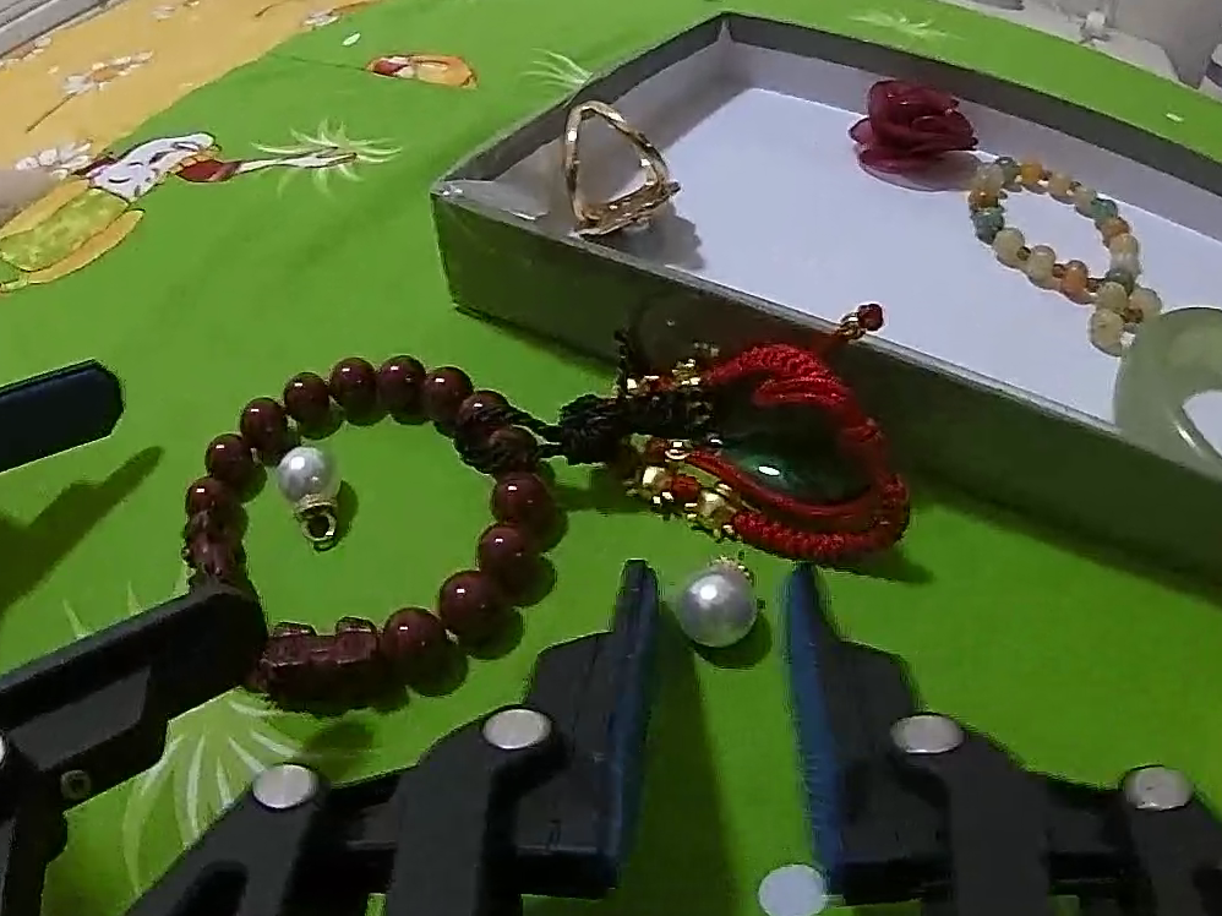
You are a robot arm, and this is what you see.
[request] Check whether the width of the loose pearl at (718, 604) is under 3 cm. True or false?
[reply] true
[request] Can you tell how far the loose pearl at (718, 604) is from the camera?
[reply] It's about 0.121 m away.
